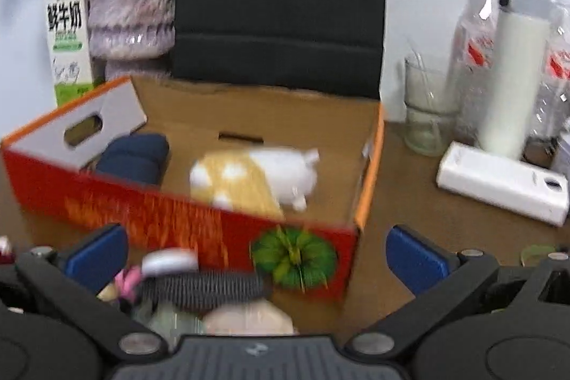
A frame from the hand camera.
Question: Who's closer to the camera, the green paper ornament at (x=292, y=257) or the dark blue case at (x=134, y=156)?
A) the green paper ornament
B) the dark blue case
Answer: A

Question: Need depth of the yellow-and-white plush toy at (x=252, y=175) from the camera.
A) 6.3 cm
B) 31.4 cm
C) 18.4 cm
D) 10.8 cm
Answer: B

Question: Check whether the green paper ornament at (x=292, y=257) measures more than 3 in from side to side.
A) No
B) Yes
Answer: A

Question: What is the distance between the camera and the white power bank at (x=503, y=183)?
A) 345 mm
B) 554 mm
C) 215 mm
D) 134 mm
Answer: A

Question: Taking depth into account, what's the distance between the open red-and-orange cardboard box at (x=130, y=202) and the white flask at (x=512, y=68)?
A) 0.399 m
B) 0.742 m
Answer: A

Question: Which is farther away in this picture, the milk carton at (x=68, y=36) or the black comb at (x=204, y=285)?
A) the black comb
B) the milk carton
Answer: B

